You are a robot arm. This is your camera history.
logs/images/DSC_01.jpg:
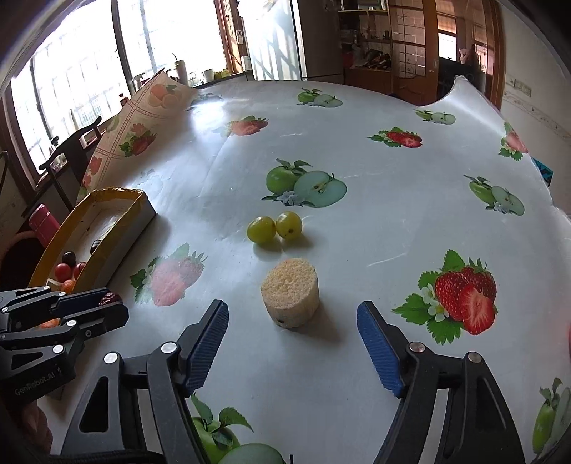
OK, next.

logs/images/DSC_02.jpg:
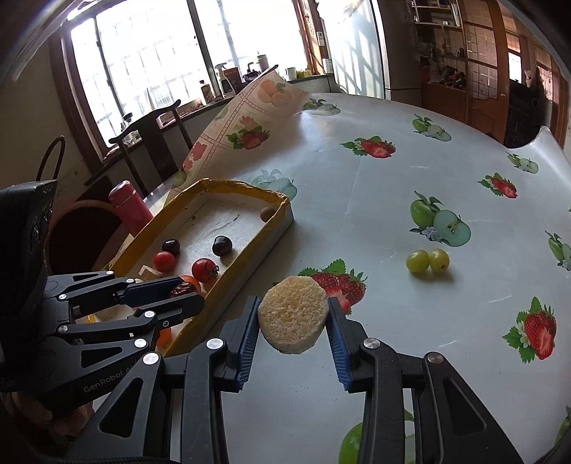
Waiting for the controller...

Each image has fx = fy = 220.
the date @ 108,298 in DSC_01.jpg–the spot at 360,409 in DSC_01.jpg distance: 185 millimetres
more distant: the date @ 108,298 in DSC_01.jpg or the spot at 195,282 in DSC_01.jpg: The spot at 195,282 in DSC_01.jpg
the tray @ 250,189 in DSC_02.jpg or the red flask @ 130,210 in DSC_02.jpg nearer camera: The tray
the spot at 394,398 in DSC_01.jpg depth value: 94 millimetres
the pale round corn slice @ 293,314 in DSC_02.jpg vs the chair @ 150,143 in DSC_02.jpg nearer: The pale round corn slice
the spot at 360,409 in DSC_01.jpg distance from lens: 95 millimetres
